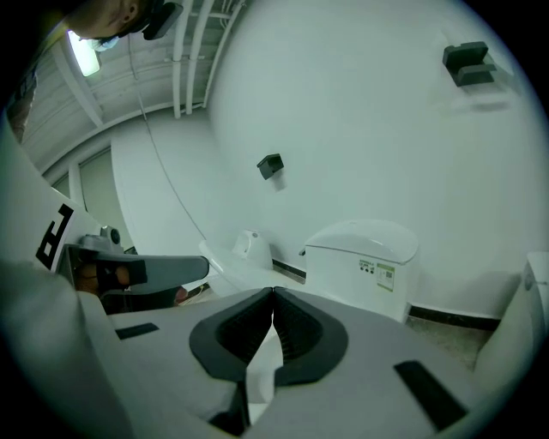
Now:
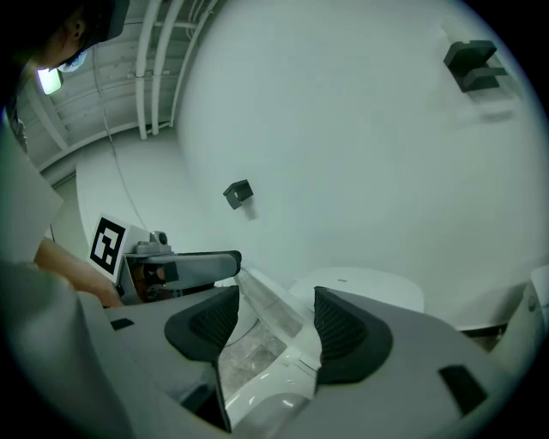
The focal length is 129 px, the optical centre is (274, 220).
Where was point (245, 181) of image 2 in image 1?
[278, 154]
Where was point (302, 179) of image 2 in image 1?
[327, 152]
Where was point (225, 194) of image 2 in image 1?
[258, 165]
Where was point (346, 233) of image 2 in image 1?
[361, 198]
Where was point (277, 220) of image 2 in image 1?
[303, 188]
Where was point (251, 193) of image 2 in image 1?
[282, 165]
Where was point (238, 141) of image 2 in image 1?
[273, 119]
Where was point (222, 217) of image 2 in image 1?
[253, 187]
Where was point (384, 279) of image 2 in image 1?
[387, 223]
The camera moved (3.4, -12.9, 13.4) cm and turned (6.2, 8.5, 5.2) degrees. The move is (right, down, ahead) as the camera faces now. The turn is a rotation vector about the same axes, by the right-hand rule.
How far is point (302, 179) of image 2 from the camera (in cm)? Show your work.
Match in image 1: (327, 152)
Lens distortion: too large to triangulate
Depth: about 51.2 cm
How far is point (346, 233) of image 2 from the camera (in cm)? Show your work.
Match in image 1: (361, 198)
Lens distortion: too large to triangulate
Depth: about 46.8 cm
